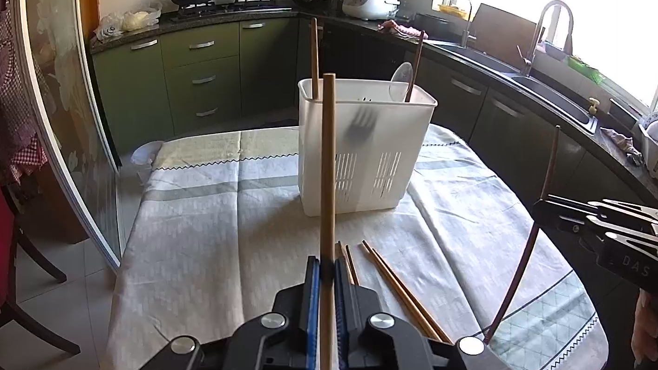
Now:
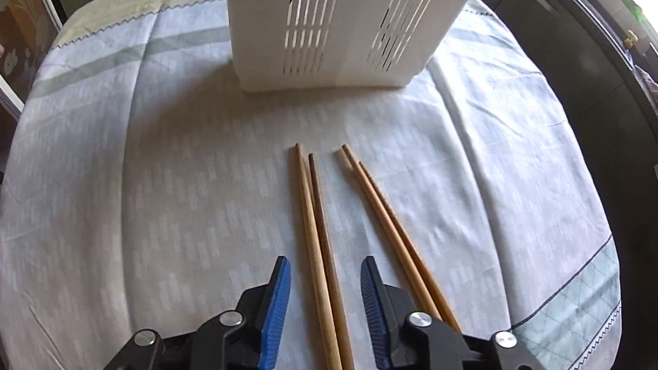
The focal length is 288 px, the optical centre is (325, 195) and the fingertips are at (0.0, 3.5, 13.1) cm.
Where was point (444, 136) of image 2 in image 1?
[420, 231]
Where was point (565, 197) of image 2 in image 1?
[517, 253]
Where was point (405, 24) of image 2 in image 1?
[389, 172]
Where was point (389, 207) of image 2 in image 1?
[391, 269]
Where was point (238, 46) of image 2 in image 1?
[305, 193]
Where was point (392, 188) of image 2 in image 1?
[391, 260]
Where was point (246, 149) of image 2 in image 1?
[312, 244]
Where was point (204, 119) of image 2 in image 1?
[286, 229]
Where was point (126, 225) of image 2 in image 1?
[244, 280]
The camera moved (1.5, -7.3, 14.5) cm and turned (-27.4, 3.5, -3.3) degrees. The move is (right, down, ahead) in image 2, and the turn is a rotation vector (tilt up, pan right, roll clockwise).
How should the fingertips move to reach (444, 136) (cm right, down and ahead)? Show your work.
Same point in image 1: (420, 231)
Lens distortion: too large to triangulate
Depth ≈ 19.8 cm
Right of the camera ≈ 8.9 cm
Down from the camera ≈ -4.4 cm
Offset = (right, down, depth) − fingertips = (8.9, -4.4, 19.8) − (0.0, 3.5, 13.1) = (8.9, -7.9, 6.7) cm
Between the fingers? no
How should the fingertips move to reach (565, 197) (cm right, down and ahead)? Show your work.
Same point in image 1: (517, 253)
Lens distortion: too large to triangulate
Depth ≈ 20.9 cm
Right of the camera ≈ 23.6 cm
Down from the camera ≈ 0.2 cm
Offset = (right, down, depth) − fingertips = (23.6, 0.2, 20.9) − (0.0, 3.5, 13.1) = (23.6, -3.3, 7.8) cm
Between the fingers? no
